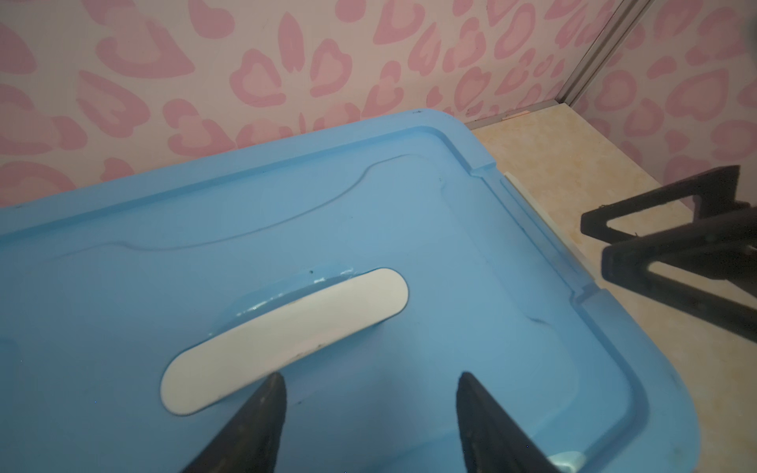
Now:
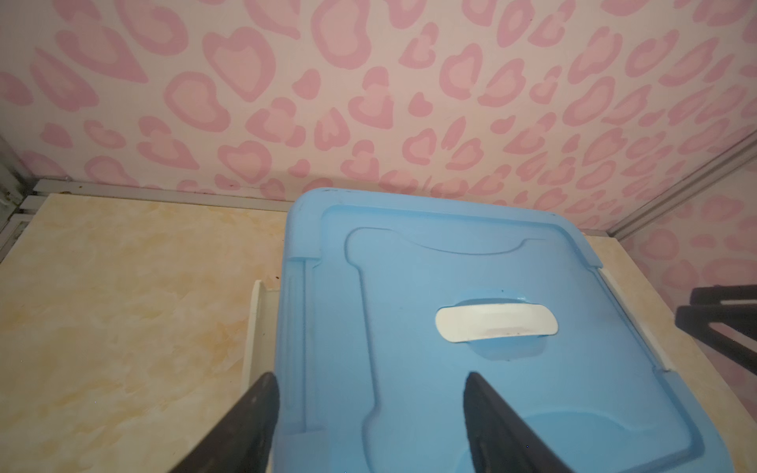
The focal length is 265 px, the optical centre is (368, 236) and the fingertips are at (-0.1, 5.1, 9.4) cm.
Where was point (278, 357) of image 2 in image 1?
out of view
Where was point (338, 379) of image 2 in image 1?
out of view
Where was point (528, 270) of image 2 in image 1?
[366, 217]
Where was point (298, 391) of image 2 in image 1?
out of view
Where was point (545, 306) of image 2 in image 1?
[389, 267]
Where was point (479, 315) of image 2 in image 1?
[256, 336]
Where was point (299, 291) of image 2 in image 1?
out of view
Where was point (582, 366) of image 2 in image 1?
[449, 345]
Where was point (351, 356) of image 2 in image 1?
out of view
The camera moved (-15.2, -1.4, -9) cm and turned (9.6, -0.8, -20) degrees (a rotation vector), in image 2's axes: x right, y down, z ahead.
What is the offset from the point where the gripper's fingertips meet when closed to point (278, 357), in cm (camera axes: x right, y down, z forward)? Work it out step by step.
Same point in image 1: out of view, so can't triangulate
Depth ≈ 15.5 cm
Right of the camera ≈ -5.3 cm
Down from the camera ≈ 6.7 cm
Offset = (right, down, depth) - fingertips = (-5.3, 6.7, 15.5) - (-0.1, 5.1, 9.4) = (-5.2, 1.6, 6.1) cm
If I closed now, would that point be between the fingertips? no
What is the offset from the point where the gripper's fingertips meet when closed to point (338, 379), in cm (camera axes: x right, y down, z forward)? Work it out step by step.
Same point in image 1: out of view, so can't triangulate
Depth ≈ 15.5 cm
Right of the camera ≈ -1.7 cm
Down from the camera ≈ 7.9 cm
Offset = (right, down, depth) - fingertips = (-1.7, 7.9, 15.5) - (-0.1, 5.1, 9.4) = (-1.6, 2.8, 6.1) cm
If I closed now, would that point be between the fingertips? no
